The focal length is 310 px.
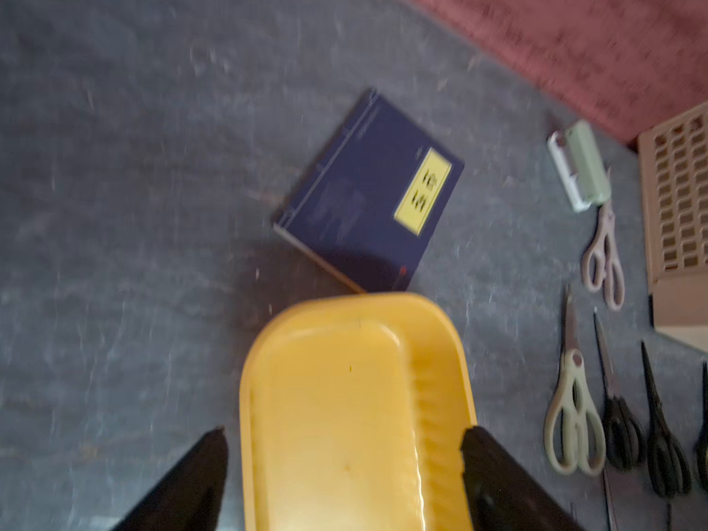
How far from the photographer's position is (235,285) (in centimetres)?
24.6

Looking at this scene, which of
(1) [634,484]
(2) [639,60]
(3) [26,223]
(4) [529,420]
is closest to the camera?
(3) [26,223]

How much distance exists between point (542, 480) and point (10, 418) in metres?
0.442

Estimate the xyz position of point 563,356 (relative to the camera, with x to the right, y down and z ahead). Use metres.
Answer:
(0.241, 0.099, 0.370)

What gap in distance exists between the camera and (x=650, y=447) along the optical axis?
40.3 cm

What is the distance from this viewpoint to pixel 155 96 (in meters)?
0.249

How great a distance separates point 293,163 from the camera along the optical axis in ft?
0.937

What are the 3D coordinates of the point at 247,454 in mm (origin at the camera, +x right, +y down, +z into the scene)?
(-65, 107, 187)

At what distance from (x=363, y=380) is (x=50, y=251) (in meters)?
0.243

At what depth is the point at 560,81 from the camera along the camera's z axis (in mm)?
486

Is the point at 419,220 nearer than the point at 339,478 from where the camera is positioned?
No

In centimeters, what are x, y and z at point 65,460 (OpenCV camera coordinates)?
(-17.8, 11.2, 18.7)

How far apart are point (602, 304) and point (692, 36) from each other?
0.331 meters

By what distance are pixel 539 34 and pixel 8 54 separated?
1.854 ft

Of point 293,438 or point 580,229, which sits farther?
point 580,229

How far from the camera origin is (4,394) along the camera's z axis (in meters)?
0.181

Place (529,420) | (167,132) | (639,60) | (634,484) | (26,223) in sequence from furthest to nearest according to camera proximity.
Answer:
(639,60) > (634,484) > (529,420) > (167,132) > (26,223)

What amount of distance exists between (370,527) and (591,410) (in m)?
0.281

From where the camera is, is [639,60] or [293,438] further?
[639,60]

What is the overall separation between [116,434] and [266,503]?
0.360ft

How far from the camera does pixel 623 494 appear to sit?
0.371 meters

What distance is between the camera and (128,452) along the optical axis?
199 millimetres

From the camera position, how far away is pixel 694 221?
44.7 centimetres
